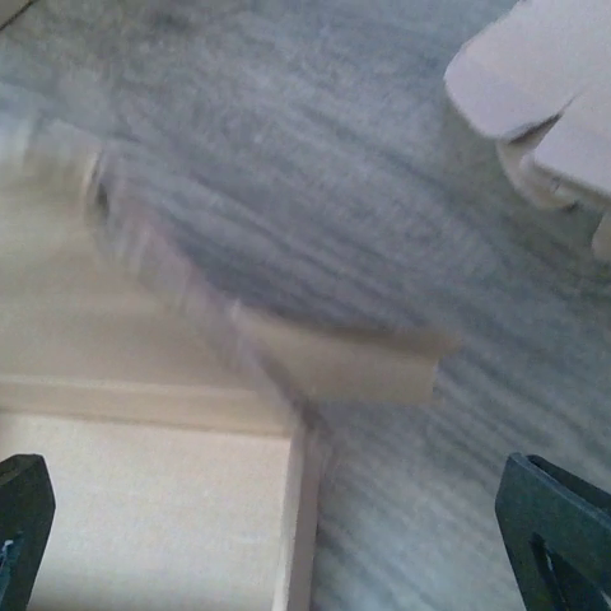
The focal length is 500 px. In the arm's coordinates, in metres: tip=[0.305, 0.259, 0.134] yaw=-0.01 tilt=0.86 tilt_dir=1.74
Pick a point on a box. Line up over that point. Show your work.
Box: pixel (568, 82)
Going straight down, the gripper lands at: (336, 503)
Error right in the picture ≈ 0.122 m
Error up in the picture ≈ 0.186 m
Picture right, in the arm's axes = (cos(yaw), sin(yaw)) = (cos(-0.01), sin(-0.01)) = (1.000, -0.010)
Picture up, in the arm's axes = (-sin(yaw), cos(yaw)) = (0.010, 1.000)
Move = error right × picture right + error up × picture up = 0.122 × (1.000, -0.010) + 0.186 × (0.010, 1.000) = (0.124, 0.185) m
Goal = tip + move = (0.305, 0.259) + (0.124, 0.185) = (0.429, 0.444) m
Distance to move = √(0.124² + 0.185²) = 0.223 m
Already lined up (within 0.02 m)? 0.223 ≥ 0.02, so no
